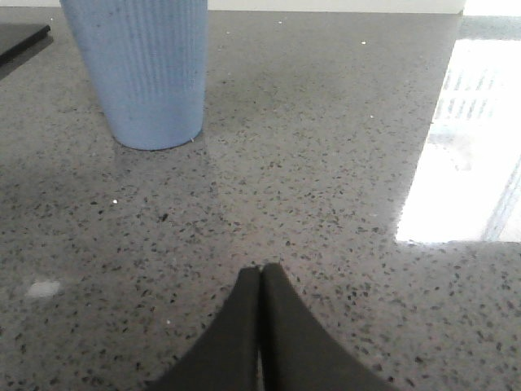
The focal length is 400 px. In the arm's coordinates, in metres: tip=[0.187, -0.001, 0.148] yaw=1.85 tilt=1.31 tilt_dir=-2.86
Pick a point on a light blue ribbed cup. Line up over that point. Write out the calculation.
Light blue ribbed cup: at (142, 46)
Going straight down, the gripper lands at: (268, 359)
Error right in the picture ~ -0.056 m
Error up in the picture ~ 0.121 m
Picture right, in the arm's axes = (cos(yaw), sin(yaw)) = (cos(1.85), sin(1.85)) = (-0.276, 0.961)
Picture up, in the arm's axes = (-sin(yaw), cos(yaw)) = (-0.961, -0.276)
Move = error right * picture right + error up * picture up = -0.056 * (-0.276, 0.961) + 0.121 * (-0.961, -0.276) = (-0.101, -0.087) m
Goal = tip + move = (0.187, -0.001) + (-0.101, -0.087) = (0.086, -0.088) m
Length of the move = sqrt((-0.101)**2 + (-0.087)**2) = 0.133 m
Lined up before moving (within 0.02 m)? 0.133 >= 0.02, so no
